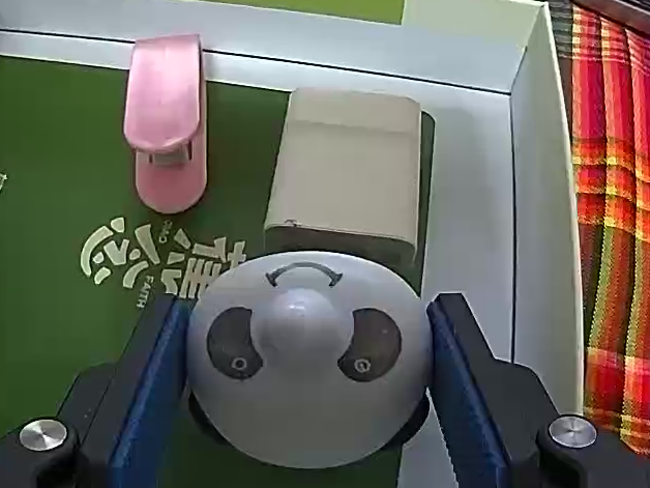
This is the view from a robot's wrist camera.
Which half of the picture would contain the pink clip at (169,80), right or left, after a flip that keeps the top and bottom edges where they are? Answer: Right.
Calling sorted(objects, key=lambda o: o.y) on pixel coordinates with y pointing down, which is last, the pink clip or the grey panda-faced round gadget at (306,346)? Answer: The grey panda-faced round gadget.
Reading the photo as a north-up map, which of the pink clip or the grey panda-faced round gadget would you reach first when walking in from its northern edge? Answer: The pink clip.
To wedge a folded napkin into the gap between the pink clip and the grey panda-faced round gadget, which side of the grey panda-faced round gadget should it go against, from the camera's view: right or left? Answer: Left.
For which would a laser rangefinder at the camera measure a shorter light flight time: the pink clip or the grey panda-faced round gadget? Answer: The grey panda-faced round gadget.
Would the grey panda-faced round gadget take up less of the picture if it were relocated to the pink clip's position? Answer: Yes.
